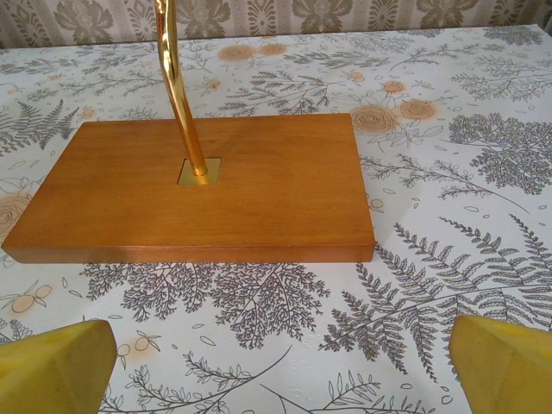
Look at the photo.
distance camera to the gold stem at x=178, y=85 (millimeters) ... 176
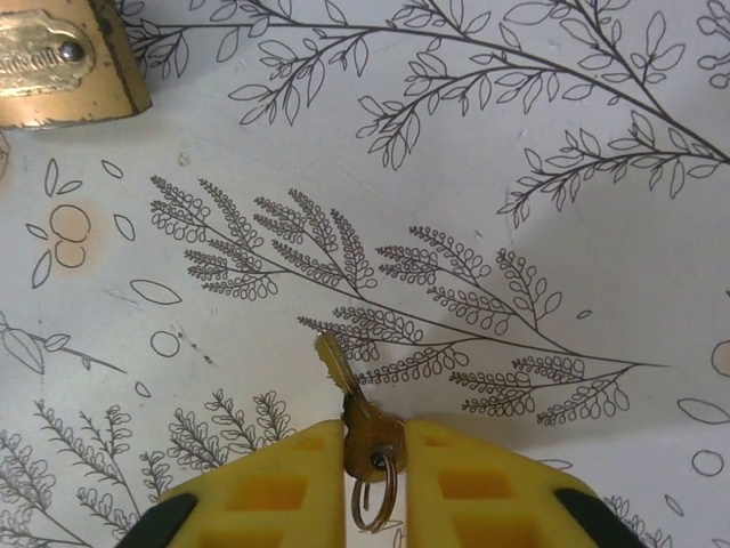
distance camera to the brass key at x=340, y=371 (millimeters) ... 94
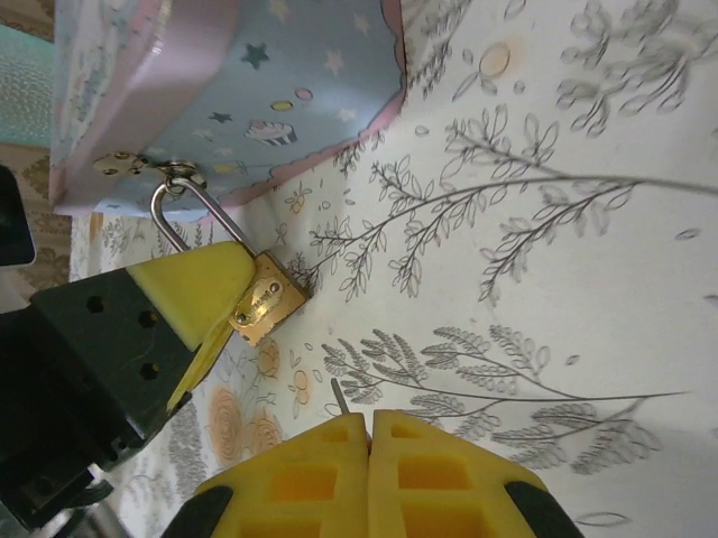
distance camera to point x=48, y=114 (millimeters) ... 293
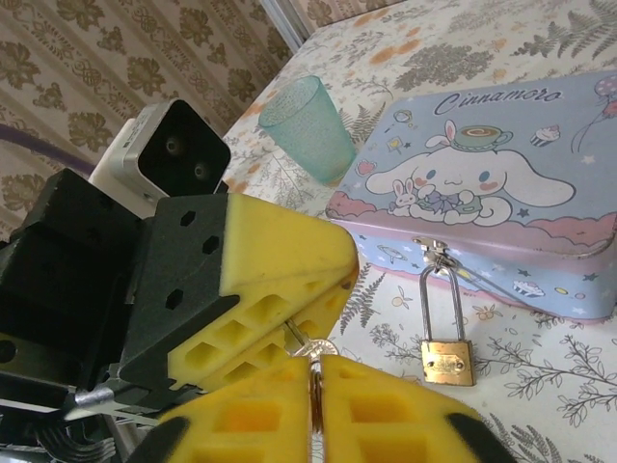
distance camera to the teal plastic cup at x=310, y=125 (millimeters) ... 368
